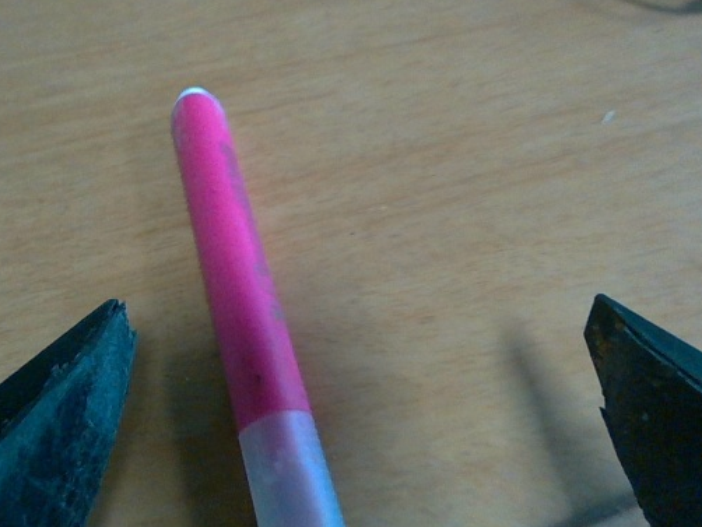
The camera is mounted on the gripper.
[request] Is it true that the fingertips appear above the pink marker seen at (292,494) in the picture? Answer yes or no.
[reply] yes
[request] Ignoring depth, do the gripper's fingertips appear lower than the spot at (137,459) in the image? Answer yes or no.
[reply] no
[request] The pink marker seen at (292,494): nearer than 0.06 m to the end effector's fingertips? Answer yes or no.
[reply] yes
